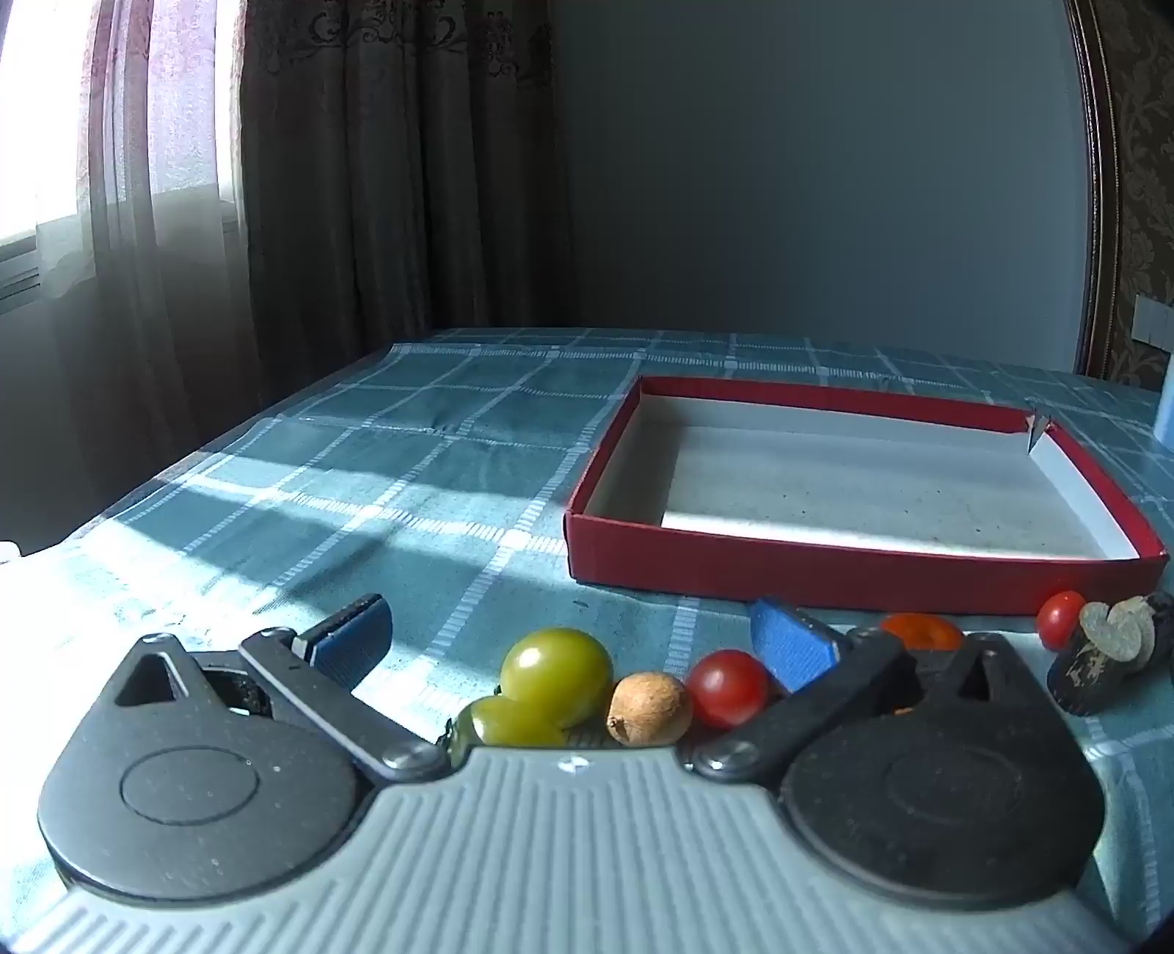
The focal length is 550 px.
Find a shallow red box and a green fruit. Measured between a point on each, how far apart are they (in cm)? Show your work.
Shallow red box: at (805, 494), depth ≈ 28.3 cm
Green fruit: at (556, 671), depth ≈ 15.4 cm
Offset in the image plane ≈ 13.9 cm
Depth offset = 28.3 − 15.4 = 12.9 cm
Distance = √(offset in the image plane² + depth offset²) = √(13.9² + 12.9²) = 19.0 cm
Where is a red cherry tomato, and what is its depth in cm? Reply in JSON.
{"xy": [727, 687], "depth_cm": 15.3}
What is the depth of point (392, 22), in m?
0.653
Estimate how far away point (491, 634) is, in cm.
20.5
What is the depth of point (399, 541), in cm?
26.3
